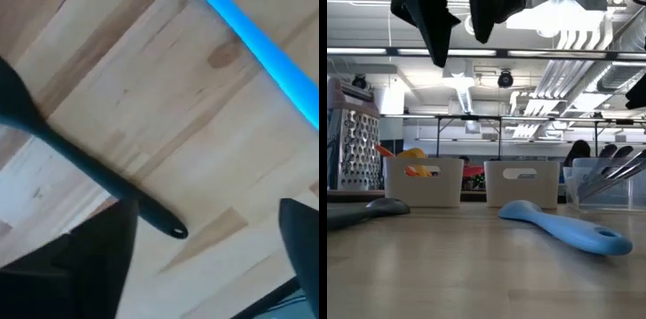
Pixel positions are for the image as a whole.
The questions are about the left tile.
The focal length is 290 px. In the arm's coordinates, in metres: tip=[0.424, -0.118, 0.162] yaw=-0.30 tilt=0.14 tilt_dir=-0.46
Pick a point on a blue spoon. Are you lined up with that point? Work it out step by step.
Blue spoon: pixel (276, 61)
Where the gripper would land: (167, 122)
Gap right in the picture ~ 0.083 m
Gap up in the picture ~ 0.049 m
Picture right, in the arm's axes = (cos(yaw), sin(yaw)) = (cos(-0.30), sin(-0.30)) = (0.955, -0.296)
Picture up, in the arm's axes = (-sin(yaw), cos(yaw)) = (0.296, 0.955)
Move = gap right * picture right + gap up * picture up = 0.083 * (0.955, -0.296) + 0.049 * (0.296, 0.955) = (0.094, 0.022) m
Goal = tip + move = (0.424, -0.118) + (0.094, 0.022) = (0.518, -0.096) m
Distance to move = sqrt(0.094**2 + 0.022**2) = 0.097 m
Lined up (within 0.02 m)? 0.097 >= 0.02, so no
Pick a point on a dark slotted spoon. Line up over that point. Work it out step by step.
Dark slotted spoon: pixel (27, 124)
Where the gripper would land: (167, 122)
Gap right in the picture ~ -0.115 m
Gap up in the picture ~ 0.003 m
Picture right, in the arm's axes = (cos(yaw), sin(yaw)) = (cos(-0.30), sin(-0.30)) = (0.955, -0.296)
Picture up, in the arm's axes = (-sin(yaw), cos(yaw)) = (0.296, 0.955)
Move = gap right * picture right + gap up * picture up = -0.115 * (0.955, -0.296) + 0.003 * (0.296, 0.955) = (-0.109, 0.037) m
Goal = tip + move = (0.424, -0.118) + (-0.109, 0.037) = (0.315, -0.081) m
Distance to move = sqrt((-0.109)**2 + 0.037**2) = 0.115 m
Lined up before moving (within 0.02 m)? 0.115 >= 0.02, so no
